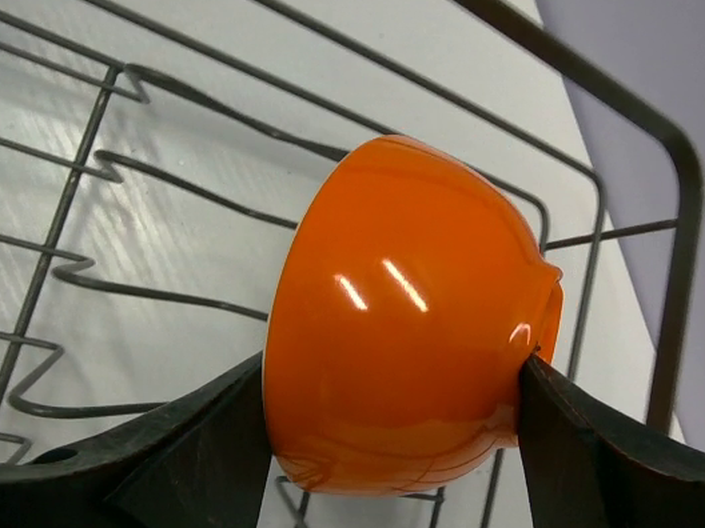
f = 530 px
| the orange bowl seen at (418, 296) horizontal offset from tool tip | Right 0.6 centimetres |
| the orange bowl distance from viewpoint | 11.8 centimetres |
